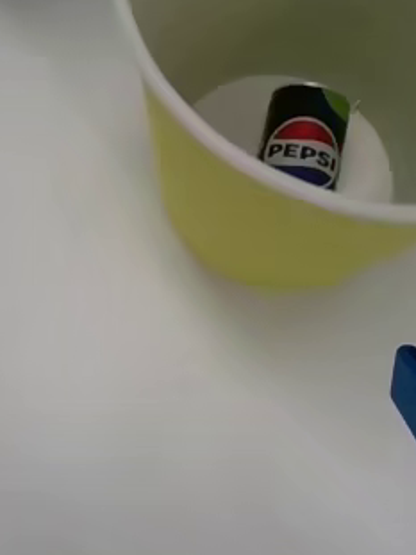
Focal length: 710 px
### For this image, determine the depth of pixel column 70, row 388.
43.3 cm

### Where along the depth axis is pixel column 374, row 311, counting from the camera?
46.3 cm

### Camera distance of the can at pixel column 304, row 134?
40.3 cm

### Based on this photo, what's the distance between the can at pixel column 304, row 134 and pixel column 65, row 307?
18.1 cm

